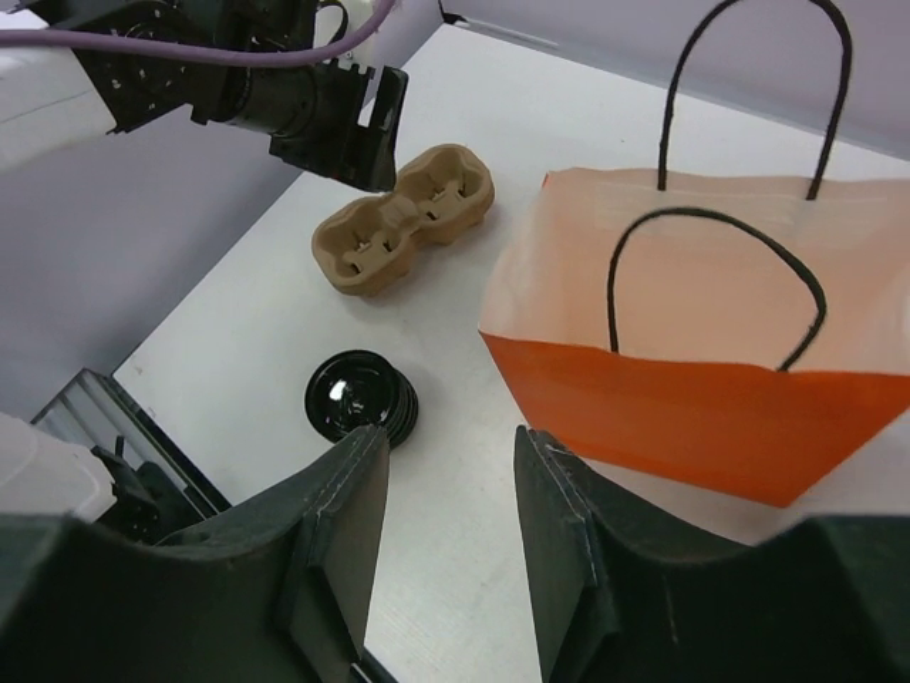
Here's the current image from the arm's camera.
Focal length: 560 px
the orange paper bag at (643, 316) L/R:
right
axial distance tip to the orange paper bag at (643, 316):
20.9 centimeters
